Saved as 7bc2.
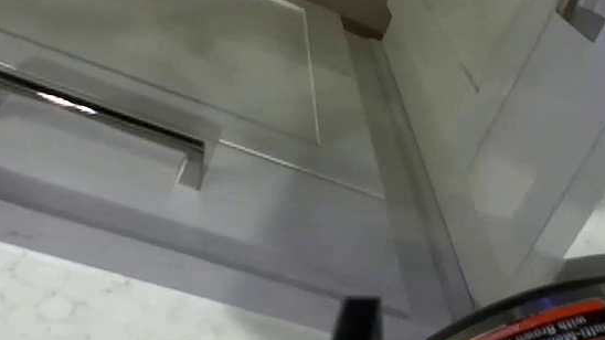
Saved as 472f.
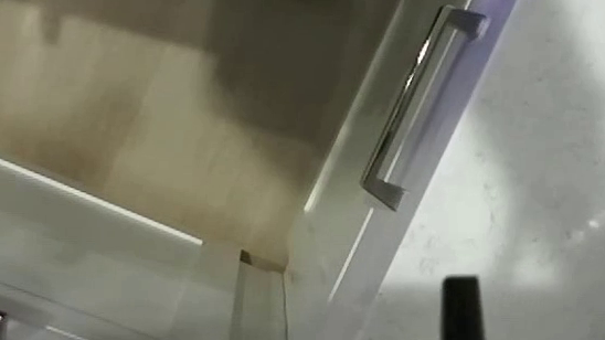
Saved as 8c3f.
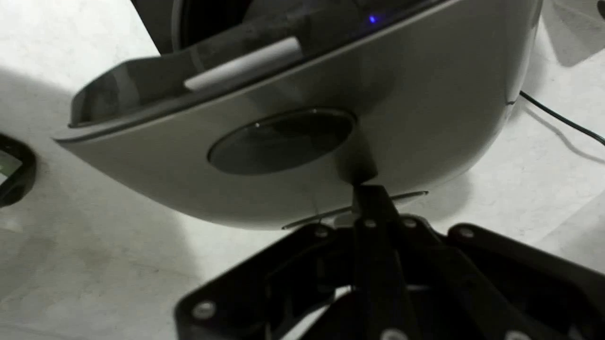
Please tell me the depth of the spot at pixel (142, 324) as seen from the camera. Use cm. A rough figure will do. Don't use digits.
sixty-two centimetres
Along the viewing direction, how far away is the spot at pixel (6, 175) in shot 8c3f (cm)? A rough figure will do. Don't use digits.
forty-seven centimetres
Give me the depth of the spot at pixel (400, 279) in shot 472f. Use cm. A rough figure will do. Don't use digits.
forty-two centimetres
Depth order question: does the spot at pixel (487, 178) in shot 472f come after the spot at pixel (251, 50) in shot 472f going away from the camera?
no
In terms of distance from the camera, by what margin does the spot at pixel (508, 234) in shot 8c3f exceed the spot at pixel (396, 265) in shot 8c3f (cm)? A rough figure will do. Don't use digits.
fifty-four centimetres
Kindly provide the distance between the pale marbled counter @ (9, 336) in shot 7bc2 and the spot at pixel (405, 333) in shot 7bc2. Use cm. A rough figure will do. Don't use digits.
twenty-one centimetres
